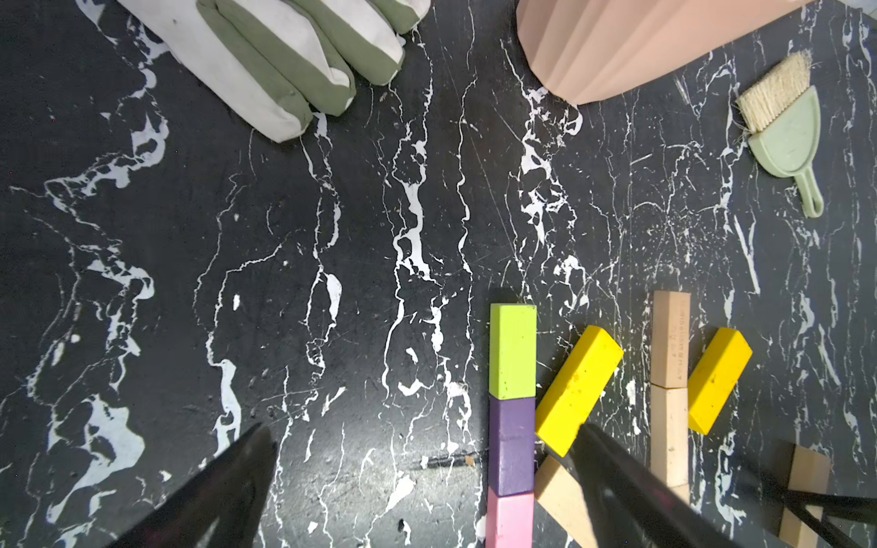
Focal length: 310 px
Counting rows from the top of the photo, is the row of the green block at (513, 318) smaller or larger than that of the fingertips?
smaller
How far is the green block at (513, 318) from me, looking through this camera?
~213mm
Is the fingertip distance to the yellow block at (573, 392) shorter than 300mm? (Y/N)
Y
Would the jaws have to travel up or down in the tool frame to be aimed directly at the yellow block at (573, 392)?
down
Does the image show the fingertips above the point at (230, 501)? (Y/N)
Y
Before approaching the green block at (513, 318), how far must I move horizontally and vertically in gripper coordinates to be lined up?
58mm right and 38mm down
